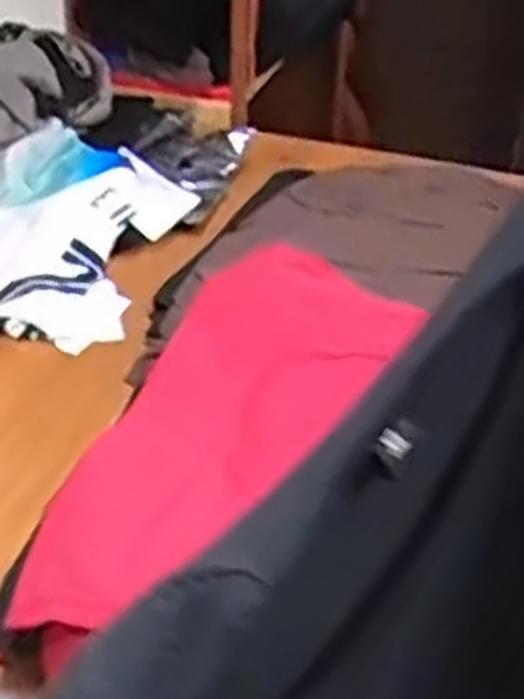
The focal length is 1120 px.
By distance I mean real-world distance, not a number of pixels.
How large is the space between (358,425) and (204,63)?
6.069 feet

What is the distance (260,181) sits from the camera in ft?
5.769

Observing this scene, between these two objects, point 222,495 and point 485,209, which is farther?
point 485,209

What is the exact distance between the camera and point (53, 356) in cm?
133.7

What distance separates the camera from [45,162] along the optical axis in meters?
1.555

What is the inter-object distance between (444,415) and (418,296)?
1368 millimetres

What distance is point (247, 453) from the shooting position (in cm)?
108.1

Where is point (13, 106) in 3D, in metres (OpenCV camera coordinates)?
(-0.350, -0.343, 1.572)

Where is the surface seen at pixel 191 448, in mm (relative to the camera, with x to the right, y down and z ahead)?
(-69, 96, 1089)

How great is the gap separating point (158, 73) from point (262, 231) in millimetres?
529

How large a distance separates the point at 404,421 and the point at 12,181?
4.575ft

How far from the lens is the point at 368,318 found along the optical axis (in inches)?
47.52

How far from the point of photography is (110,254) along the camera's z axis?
5.063 ft

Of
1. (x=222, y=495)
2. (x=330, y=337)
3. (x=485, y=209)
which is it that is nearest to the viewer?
(x=222, y=495)

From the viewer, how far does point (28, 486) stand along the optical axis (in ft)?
3.771

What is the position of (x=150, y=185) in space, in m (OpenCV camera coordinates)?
(-0.161, -0.236, 1.605)

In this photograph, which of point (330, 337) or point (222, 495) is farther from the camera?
point (330, 337)

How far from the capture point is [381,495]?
212 millimetres

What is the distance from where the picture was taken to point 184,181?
1666 millimetres

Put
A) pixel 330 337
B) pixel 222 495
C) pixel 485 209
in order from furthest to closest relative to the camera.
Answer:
1. pixel 485 209
2. pixel 330 337
3. pixel 222 495

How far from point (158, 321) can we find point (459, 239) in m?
0.452

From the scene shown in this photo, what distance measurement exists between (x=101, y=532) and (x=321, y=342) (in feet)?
1.139
